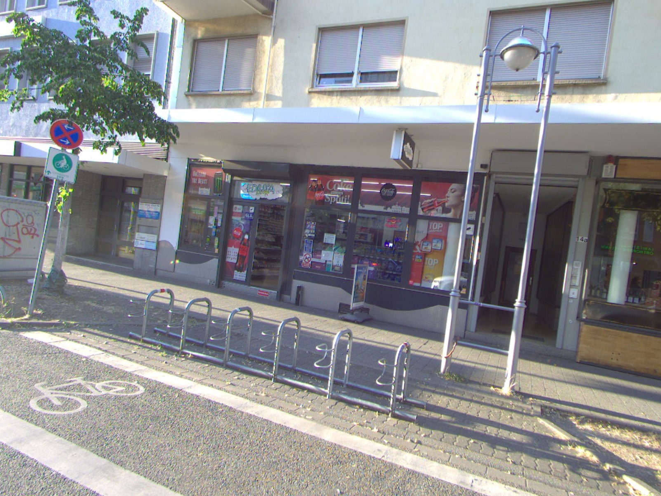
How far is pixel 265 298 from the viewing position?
10211mm

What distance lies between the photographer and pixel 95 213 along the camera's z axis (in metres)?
14.3

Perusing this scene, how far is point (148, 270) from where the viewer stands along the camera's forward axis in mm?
12004

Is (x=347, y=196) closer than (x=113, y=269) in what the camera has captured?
Yes

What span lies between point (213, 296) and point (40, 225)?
3.93 metres

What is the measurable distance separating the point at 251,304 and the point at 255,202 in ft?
8.86

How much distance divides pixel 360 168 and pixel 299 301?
10.9 ft

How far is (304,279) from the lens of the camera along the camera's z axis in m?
9.76

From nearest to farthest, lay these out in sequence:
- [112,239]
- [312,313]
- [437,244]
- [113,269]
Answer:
[437,244] → [312,313] → [113,269] → [112,239]

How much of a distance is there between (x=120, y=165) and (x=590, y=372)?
11271 mm

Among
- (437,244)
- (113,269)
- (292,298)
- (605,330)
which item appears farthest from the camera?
(113,269)

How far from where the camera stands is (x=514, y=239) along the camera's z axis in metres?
12.9

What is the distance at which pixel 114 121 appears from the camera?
7840mm

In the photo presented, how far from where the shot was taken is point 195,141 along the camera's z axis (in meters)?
11.1

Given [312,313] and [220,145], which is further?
[220,145]

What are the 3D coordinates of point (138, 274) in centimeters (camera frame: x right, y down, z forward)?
(-546, 72, 1189)

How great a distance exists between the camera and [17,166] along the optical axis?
15035 millimetres

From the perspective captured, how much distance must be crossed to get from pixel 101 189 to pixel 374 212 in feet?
34.0

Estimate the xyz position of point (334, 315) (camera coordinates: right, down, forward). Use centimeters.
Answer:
(9, 146, 904)

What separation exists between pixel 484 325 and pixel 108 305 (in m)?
7.75

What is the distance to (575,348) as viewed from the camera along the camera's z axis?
726cm

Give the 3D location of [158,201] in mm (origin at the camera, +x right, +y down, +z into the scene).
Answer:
(-4857, -1250, 11907)

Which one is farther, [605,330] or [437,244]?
[437,244]
